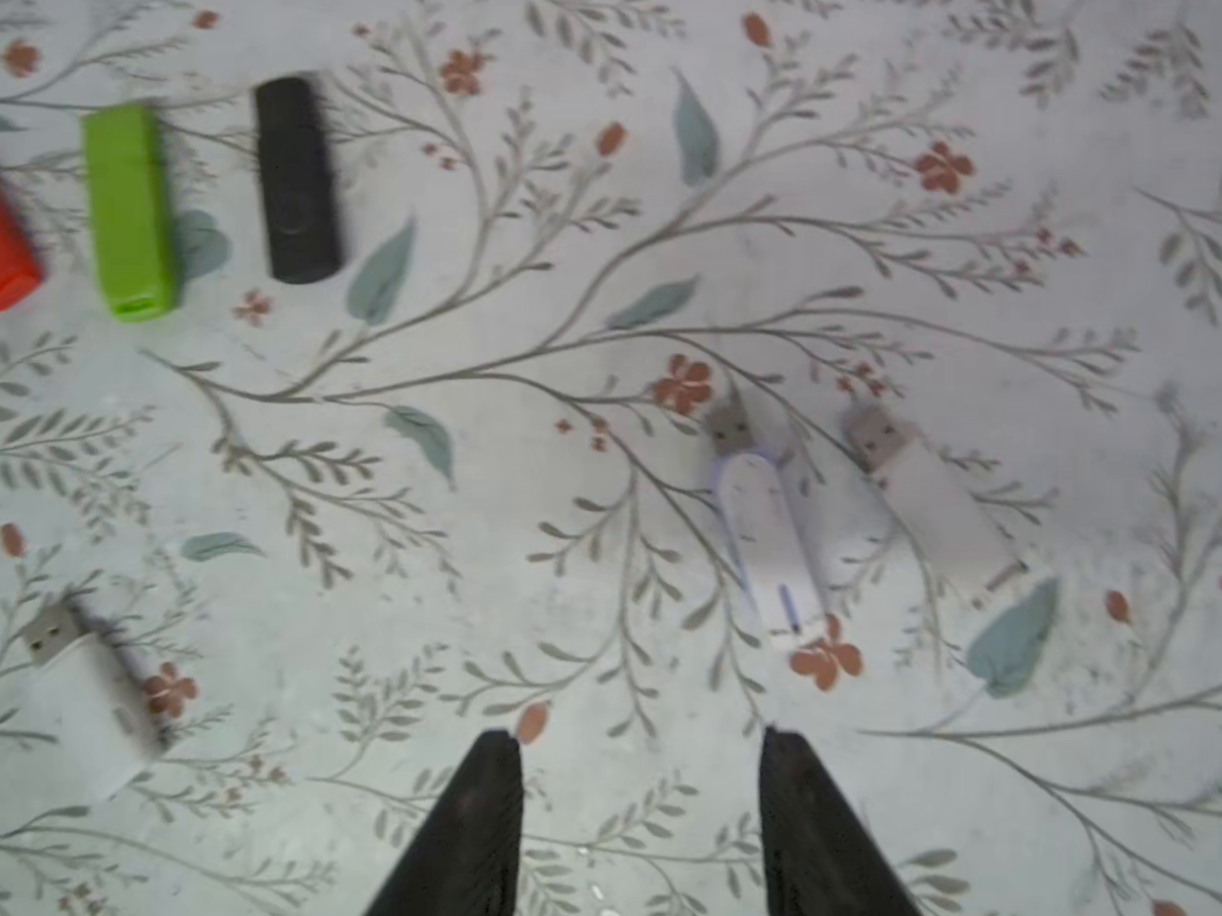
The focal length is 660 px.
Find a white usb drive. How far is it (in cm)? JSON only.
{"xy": [83, 687], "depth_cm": 18.1}
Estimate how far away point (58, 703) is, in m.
0.181
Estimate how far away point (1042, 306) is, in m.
0.183
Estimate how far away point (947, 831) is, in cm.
17.6
